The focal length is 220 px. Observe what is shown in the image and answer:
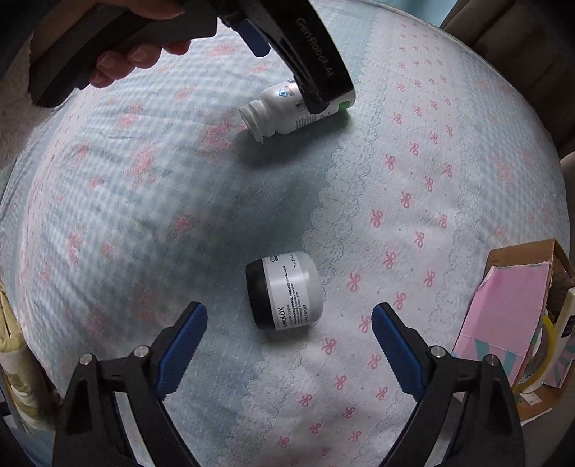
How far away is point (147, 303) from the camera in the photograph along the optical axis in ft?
0.602

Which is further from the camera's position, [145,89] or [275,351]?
[145,89]

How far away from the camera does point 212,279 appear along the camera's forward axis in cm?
18.6

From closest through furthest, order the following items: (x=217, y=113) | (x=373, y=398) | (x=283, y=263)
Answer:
(x=283, y=263) < (x=373, y=398) < (x=217, y=113)

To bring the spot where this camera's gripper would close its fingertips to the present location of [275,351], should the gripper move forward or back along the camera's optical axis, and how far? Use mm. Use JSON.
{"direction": "forward", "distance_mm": 49}

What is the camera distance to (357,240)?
0.187 metres

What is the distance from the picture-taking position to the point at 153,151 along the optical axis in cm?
20.0

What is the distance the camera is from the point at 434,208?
0.606 ft

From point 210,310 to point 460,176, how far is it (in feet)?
0.983

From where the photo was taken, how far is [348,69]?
0.664 ft

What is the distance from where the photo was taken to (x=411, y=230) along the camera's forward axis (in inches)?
7.25

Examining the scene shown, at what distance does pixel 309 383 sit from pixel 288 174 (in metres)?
0.193

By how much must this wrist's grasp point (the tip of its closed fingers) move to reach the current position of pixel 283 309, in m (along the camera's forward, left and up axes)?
(0.006, 0.004, -0.004)

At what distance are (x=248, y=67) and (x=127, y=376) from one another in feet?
1.018

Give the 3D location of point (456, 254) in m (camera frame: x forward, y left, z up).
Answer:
(0.178, -0.174, -0.009)

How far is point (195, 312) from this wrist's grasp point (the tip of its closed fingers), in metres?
0.056

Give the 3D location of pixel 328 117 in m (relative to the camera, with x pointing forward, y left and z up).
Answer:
(0.197, -0.042, 0.133)

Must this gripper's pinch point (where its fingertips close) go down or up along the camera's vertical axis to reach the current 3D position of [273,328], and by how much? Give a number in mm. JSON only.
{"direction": "down", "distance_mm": 21}

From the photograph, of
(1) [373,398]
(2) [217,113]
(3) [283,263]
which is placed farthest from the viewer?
(2) [217,113]

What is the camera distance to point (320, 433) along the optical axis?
0.162m

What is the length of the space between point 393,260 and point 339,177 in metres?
0.091

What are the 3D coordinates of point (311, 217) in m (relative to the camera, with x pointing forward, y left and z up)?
(0.190, -0.021, 0.024)

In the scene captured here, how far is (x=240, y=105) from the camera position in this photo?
0.658ft

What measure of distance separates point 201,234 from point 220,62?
0.237 meters

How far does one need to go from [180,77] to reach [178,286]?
10.90 inches

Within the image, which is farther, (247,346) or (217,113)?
(217,113)

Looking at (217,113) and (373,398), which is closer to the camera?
(373,398)
